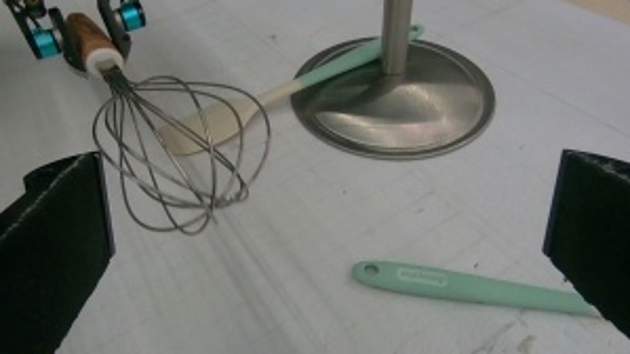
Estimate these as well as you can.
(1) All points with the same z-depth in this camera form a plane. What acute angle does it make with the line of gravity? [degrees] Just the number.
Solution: 47
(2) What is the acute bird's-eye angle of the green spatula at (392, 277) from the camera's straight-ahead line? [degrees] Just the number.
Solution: 78
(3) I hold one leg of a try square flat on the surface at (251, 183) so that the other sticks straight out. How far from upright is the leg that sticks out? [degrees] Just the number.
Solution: 0
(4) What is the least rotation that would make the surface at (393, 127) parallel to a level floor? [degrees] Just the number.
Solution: 6
